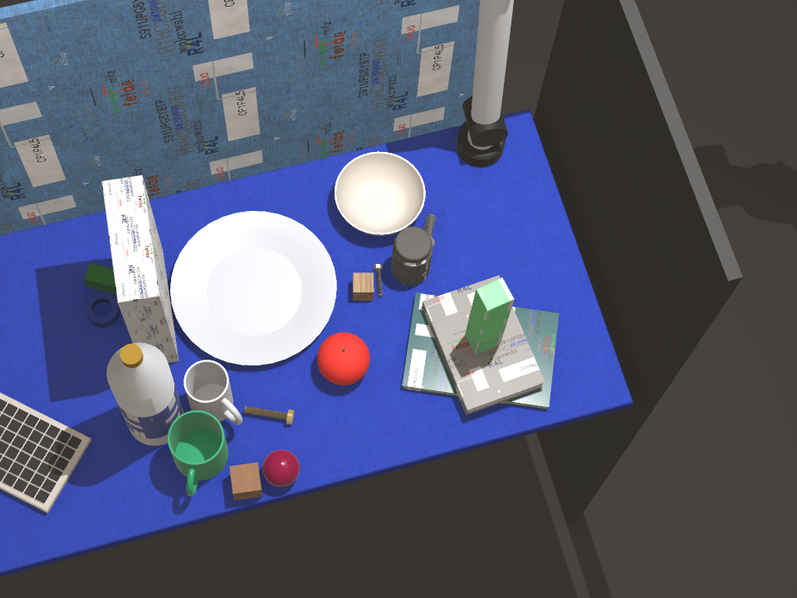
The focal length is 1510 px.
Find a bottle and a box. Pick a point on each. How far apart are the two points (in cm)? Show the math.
Bottle: pixel (144, 391), depth: about 212.2 cm
Box: pixel (489, 316), depth: about 221.9 cm
Difference across the image: about 50.0 cm
Depth difference = 221.9 - 212.2 = 9.7 cm
Total distance = sqrt(difference across the image^2 + depth difference^2) = sqrt(50.0^2 + 9.7^2) = 50.9 cm
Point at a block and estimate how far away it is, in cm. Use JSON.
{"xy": [363, 286], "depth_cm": 241.7}
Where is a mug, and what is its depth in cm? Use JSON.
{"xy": [209, 388], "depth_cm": 238.1}
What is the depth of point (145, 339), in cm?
228.0
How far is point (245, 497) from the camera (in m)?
2.318
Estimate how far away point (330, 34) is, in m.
2.675
